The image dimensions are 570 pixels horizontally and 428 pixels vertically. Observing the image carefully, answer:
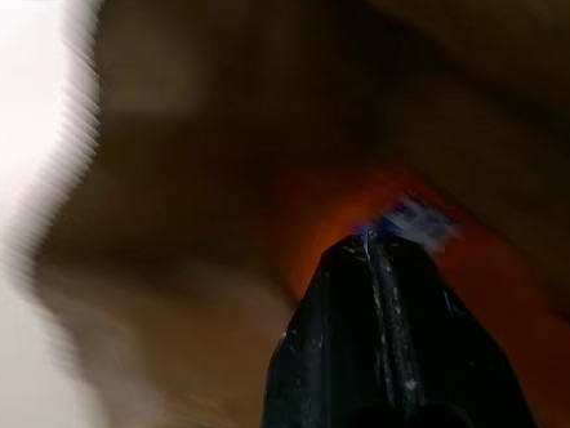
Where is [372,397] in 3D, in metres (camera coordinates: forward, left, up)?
(0.058, -0.010, -0.021)

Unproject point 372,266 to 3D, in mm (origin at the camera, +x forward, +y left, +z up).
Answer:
(77, -13, -8)

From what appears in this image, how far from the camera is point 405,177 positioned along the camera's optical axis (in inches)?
5.23

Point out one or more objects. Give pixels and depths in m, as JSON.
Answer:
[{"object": "orange bottle", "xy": [423, 270], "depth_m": 0.075}]

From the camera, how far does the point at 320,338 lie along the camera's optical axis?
6.5 cm

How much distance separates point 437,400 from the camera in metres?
0.056

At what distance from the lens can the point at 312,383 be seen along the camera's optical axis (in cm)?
6.0

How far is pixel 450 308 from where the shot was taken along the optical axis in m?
0.068

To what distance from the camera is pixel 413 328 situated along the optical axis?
0.064 metres

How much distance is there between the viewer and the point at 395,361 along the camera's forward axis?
62 millimetres

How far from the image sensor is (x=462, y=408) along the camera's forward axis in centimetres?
5.6
